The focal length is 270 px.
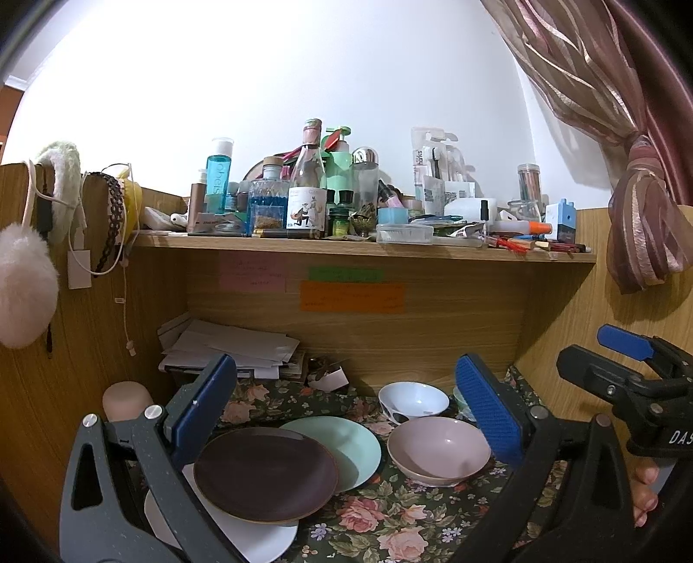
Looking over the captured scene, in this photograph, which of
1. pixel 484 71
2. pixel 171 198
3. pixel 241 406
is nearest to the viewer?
pixel 241 406

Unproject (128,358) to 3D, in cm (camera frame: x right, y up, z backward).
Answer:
(-33.9, -12.4, -29.5)

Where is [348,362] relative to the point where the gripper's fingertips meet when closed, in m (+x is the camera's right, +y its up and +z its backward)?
(0.004, -0.144, -0.419)

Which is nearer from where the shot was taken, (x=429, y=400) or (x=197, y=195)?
(x=197, y=195)

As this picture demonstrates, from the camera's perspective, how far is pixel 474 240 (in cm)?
30.7

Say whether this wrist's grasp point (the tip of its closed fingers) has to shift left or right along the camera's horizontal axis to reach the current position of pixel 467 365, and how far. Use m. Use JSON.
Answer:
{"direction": "right", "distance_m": 0.049}

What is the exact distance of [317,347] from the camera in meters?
0.54

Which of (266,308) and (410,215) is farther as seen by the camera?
(266,308)

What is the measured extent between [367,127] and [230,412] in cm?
60.9

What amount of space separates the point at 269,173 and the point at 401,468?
44.1 cm

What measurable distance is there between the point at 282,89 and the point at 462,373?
0.63 m

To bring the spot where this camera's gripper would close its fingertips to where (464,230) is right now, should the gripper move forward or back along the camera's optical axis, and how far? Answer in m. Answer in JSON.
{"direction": "forward", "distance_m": 0.181}

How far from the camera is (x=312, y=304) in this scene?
0.53 m

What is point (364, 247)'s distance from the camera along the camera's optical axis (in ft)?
0.98

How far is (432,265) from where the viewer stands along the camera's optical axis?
0.53 metres

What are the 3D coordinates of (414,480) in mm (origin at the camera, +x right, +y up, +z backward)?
(94, -277, -279)

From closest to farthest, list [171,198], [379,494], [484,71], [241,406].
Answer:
[379,494]
[241,406]
[171,198]
[484,71]

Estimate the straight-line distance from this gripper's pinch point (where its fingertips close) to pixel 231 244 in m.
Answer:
0.23

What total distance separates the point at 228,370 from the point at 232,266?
46.5 centimetres

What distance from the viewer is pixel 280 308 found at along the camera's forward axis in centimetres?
53.0

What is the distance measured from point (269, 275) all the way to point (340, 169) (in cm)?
24.9

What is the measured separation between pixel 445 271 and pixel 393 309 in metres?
0.14

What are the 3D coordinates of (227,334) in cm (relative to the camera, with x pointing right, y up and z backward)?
(-23.1, -10.9, -47.1)

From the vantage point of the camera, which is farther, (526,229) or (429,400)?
(429,400)

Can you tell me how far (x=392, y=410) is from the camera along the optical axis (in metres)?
0.44

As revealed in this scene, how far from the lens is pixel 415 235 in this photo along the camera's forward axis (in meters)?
0.28

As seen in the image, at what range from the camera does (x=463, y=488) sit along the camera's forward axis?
26.8 centimetres
